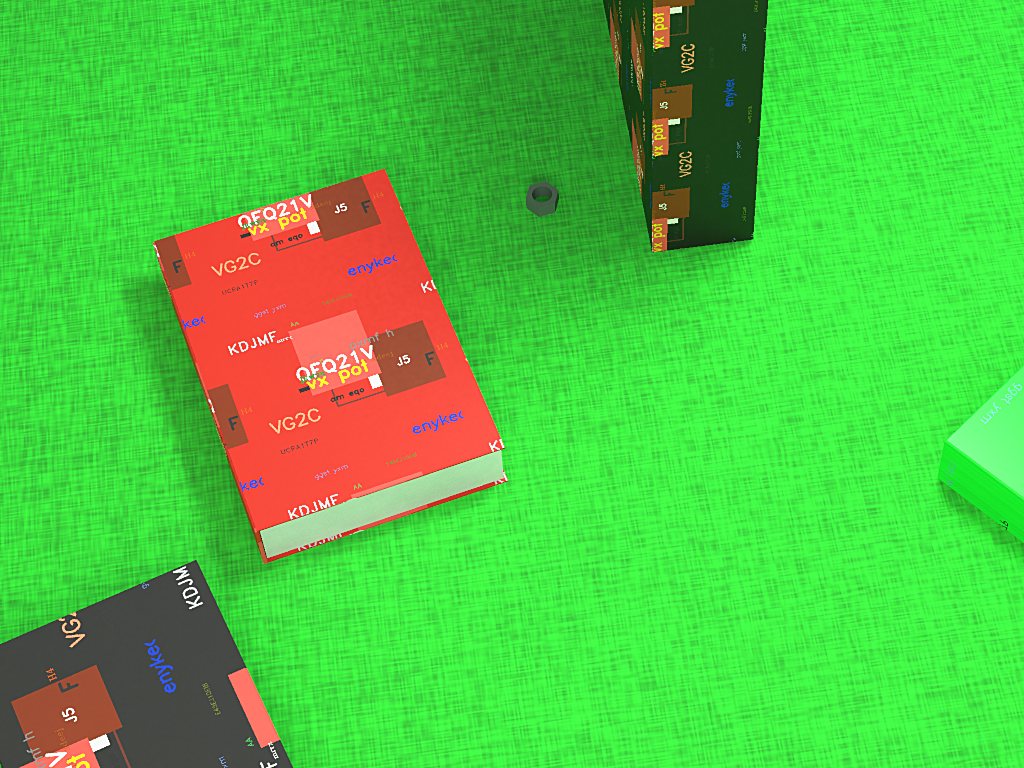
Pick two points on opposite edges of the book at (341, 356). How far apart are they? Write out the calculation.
True size ≈ 12.9 cm
Edges: (208, 404), (449, 319)
Apparent size = √((449 − 208)² + (404 − 319)²) = 256 px
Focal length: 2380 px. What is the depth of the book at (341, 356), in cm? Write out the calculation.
Depth = focal length × true size / apparent size = 2380 × 12.9 / 256 = 119.9 cm
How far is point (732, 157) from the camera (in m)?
1.209
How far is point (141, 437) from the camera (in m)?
1.221
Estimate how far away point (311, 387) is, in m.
1.194
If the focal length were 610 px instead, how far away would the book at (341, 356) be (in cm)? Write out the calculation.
Depth = focal length × true size / apparent size = 610 × 12.9 / 256 = 30.7 cm
